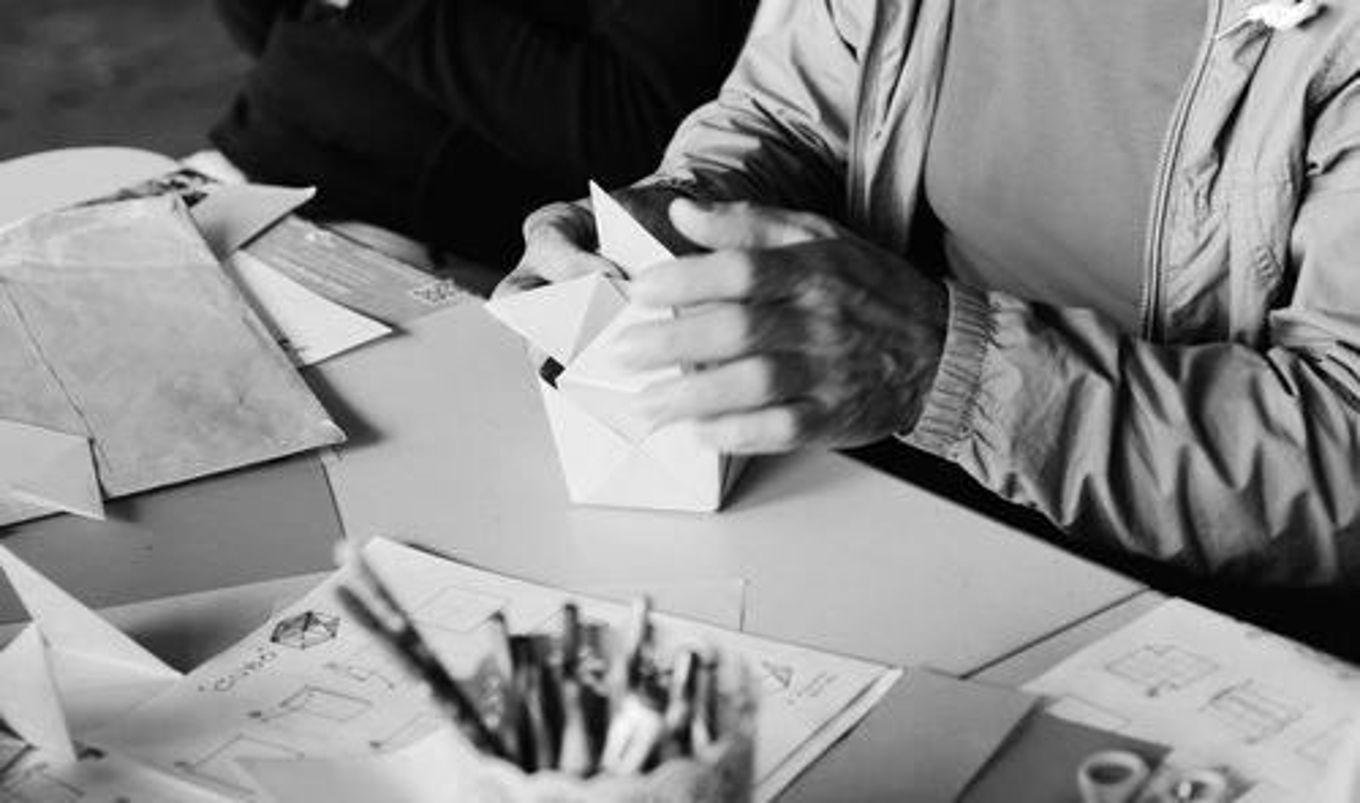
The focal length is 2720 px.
longest extent of the jacket cuff - 0.3 ft
the jacket cuff z-depth - 4.8 ft
